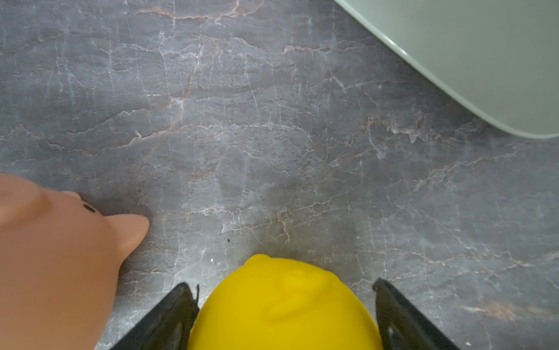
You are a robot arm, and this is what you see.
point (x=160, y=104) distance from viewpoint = 168 mm
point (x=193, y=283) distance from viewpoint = 163 mm
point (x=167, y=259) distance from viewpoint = 165 mm
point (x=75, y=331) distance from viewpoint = 109 mm
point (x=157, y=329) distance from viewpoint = 70 mm
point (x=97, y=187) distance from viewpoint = 171 mm
